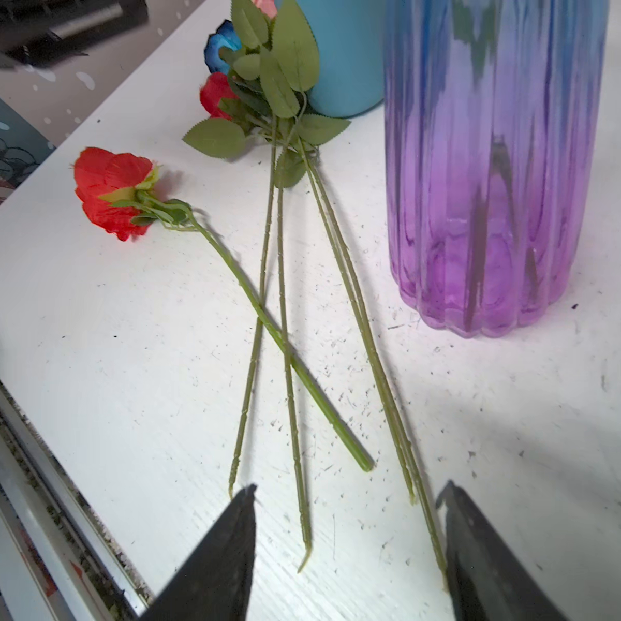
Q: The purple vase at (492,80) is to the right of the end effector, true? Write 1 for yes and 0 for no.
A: 1
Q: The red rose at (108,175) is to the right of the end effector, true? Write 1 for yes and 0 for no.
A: 0
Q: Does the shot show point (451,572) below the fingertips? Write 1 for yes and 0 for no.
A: 1.
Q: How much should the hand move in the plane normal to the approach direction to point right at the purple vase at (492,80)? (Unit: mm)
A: Right: 43 mm, then up: 97 mm.
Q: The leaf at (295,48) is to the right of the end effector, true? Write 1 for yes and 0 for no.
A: 0
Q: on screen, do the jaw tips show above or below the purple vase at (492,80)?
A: Below.
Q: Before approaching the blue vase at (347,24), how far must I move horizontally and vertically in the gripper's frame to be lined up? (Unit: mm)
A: Right: 1 mm, then up: 152 mm.
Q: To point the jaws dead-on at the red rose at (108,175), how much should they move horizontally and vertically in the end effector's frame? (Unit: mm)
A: Left: 231 mm, then up: 41 mm.
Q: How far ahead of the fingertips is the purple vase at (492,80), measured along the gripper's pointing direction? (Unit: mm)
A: Approximately 58 mm.
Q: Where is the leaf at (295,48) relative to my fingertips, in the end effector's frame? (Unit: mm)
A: Left: 43 mm, then up: 138 mm, then forward: 300 mm.
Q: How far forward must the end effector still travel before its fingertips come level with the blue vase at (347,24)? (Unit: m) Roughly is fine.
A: Approximately 0.29 m.
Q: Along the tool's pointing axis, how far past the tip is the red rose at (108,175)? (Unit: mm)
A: Approximately 296 mm.
